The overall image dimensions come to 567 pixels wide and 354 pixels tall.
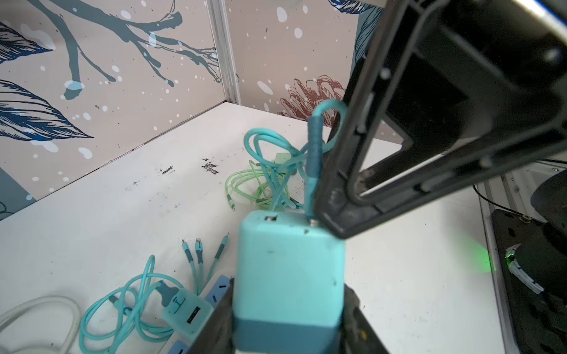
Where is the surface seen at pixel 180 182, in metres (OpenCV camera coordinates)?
(-0.206, 0.011, 0.416)

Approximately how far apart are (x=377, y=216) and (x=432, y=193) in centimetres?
1.8

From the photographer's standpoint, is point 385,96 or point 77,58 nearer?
point 385,96

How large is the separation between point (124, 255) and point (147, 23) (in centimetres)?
51.0

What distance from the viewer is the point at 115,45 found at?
0.465m

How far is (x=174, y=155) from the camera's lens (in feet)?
1.599

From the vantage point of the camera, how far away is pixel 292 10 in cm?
51.8

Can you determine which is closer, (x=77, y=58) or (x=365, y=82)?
(x=365, y=82)

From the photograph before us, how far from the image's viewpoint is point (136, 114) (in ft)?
1.766

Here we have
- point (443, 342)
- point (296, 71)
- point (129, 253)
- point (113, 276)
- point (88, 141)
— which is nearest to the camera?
point (443, 342)

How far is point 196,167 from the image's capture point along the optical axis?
1.484ft

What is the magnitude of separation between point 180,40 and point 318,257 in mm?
702

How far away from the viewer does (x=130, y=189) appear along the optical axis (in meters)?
0.406

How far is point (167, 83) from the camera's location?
0.582 meters

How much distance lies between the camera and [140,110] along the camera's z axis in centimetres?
54.2

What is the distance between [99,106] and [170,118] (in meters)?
0.167

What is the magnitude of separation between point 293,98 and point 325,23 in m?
0.209

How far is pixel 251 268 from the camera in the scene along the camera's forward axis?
0.241ft

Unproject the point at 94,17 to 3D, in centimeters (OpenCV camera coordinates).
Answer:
(-38.8, -30.7, 42.4)

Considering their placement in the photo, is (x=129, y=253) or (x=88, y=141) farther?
(x=88, y=141)

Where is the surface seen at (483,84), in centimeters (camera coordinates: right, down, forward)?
(5.9, -2.5, 6.0)

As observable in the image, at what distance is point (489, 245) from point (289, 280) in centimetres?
37.0

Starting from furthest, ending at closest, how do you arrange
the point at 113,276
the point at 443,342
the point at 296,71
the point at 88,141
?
the point at 296,71, the point at 88,141, the point at 113,276, the point at 443,342
